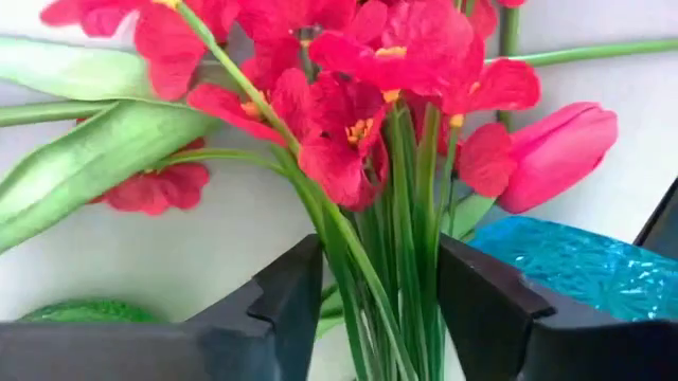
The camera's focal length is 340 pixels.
- Viewing this photo upside down, on which side of the frilly red blooms at 350,95 does the pink tulip bud at 556,148 appear: right or left?
- Left.
- Is the pink tulip bud at 556,148 in the direction the gripper goes when it moves left in the camera image?
- No.
